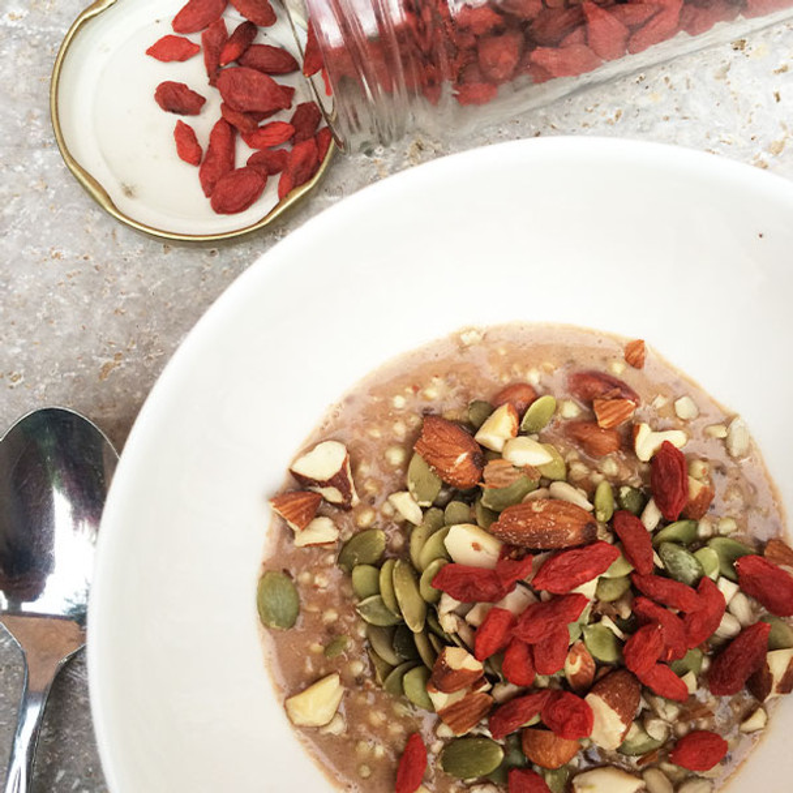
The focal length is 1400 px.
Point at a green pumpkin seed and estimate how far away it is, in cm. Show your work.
Position in the image: (408, 596)
Endpoints: (399, 560), (419, 631)
Apparent span = sqrt((419 - 399)^2 + (631 - 560)^2) = 74 px
Real span: about 1.6 cm
Depth = focal length * real span / apparent span = 1400 * 1.6 / 74 = 30.3 cm
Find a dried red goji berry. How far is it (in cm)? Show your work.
Position in the image: (574, 568)
Endpoints: (532, 584), (618, 549)
Apparent span = sqrt((618 - 532)^2 + (584 - 549)^2) = 93 px
Real span: about 2.0 cm
Depth = focal length * real span / apparent span = 1400 * 2.0 / 93 = 30.1 cm
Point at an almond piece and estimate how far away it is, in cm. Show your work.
Position in the image: (545, 524)
Endpoints: (492, 524), (596, 526)
Apparent span = sqrt((596 - 492)^2 + (526 - 524)^2) = 104 px
Real span: about 2.3 cm
Depth = focal length * real span / apparent span = 1400 * 2.3 / 104 = 31.0 cm
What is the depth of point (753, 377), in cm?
32.1
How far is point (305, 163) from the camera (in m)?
0.33
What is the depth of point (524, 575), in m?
0.30
